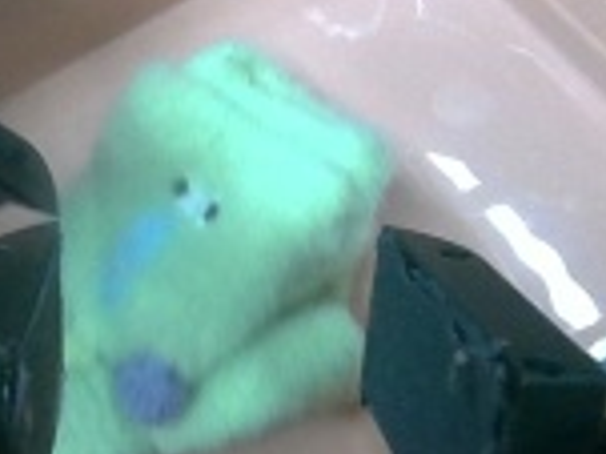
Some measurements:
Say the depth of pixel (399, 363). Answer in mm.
Relative to the camera, pixel (399, 363) sits at a depth of 99 mm.
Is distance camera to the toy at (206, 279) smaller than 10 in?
Yes.
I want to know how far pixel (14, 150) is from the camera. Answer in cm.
The distance from the camera to pixel (14, 150) is 14.2 cm.
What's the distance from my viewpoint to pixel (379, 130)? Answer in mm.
Relative to the camera, pixel (379, 130) sits at a depth of 253 mm.
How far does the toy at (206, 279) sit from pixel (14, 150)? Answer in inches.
The actual distance between pixel (14, 150) and the toy at (206, 279) is close to 2.2 in.
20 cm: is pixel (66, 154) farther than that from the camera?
Yes.
